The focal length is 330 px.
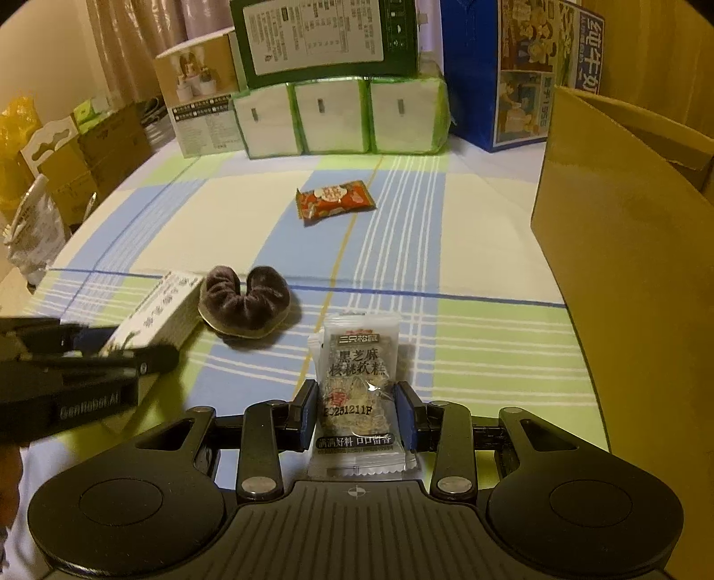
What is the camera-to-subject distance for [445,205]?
28.6 cm

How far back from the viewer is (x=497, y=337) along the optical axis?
19.4 centimetres

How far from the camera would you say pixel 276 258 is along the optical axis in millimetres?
262

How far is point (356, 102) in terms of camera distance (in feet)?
1.05

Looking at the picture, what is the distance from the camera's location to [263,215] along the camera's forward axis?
305mm

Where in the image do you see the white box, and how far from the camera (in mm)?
(156, 317), 197 mm

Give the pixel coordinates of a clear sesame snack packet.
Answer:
(359,370)

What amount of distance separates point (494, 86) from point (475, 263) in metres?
0.23

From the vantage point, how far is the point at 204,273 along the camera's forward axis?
0.26m

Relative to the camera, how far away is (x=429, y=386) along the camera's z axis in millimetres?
179

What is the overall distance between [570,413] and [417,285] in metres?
0.13

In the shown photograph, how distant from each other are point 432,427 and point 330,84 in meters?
0.35

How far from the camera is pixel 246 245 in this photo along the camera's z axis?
278 mm

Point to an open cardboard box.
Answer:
[625,268]

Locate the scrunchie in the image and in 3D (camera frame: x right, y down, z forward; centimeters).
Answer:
(246, 304), at (-6.6, -0.3, 19.5)

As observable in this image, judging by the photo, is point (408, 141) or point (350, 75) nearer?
point (350, 75)

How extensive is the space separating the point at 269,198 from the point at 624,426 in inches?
13.77

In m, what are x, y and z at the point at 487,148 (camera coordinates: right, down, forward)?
(0.161, -0.194, 0.351)

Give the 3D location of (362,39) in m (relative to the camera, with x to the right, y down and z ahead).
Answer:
(0.008, -0.279, 0.264)

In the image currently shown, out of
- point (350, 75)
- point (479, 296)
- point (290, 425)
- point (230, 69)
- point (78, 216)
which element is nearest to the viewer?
point (290, 425)

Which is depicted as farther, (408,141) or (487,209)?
(408,141)
